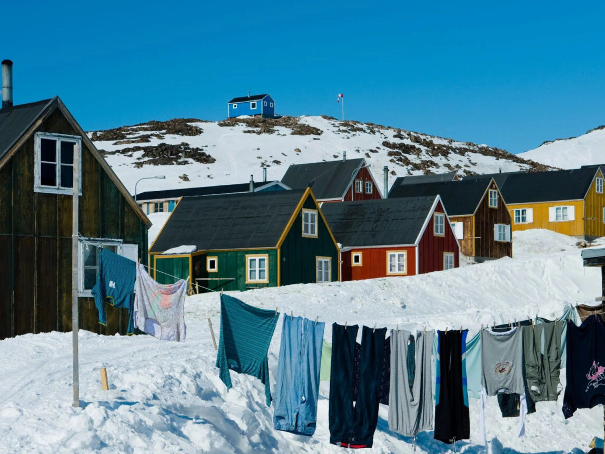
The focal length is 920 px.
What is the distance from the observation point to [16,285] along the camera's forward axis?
2656cm

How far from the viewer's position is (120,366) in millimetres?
21248

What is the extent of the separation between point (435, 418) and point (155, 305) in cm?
722

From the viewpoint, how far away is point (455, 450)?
77.8 ft

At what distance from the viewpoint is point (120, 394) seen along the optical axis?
1837 cm

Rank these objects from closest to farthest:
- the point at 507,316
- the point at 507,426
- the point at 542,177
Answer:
the point at 507,426
the point at 507,316
the point at 542,177

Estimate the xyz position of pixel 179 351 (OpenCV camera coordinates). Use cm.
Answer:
(-329, 332, 2447)

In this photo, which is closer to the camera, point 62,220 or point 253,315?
point 253,315

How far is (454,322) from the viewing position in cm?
3511

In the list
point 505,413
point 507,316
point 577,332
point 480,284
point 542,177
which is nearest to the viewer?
point 577,332

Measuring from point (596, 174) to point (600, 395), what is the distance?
59391 millimetres

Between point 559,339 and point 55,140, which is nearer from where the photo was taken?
point 559,339

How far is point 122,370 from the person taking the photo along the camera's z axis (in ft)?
67.0

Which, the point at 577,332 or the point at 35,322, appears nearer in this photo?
the point at 577,332

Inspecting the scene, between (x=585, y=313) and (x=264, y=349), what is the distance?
22.0 ft

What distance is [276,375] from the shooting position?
57.3 ft

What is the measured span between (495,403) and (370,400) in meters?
10.8

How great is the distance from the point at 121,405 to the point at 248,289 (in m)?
27.1

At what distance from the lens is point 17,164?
27059mm

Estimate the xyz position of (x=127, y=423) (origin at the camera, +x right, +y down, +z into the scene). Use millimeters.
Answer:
(-3126, 3521, 16305)

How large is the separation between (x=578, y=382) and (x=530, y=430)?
1037 cm

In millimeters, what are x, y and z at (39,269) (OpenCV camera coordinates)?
(-7855, 1265, 27085)

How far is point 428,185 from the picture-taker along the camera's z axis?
243 ft
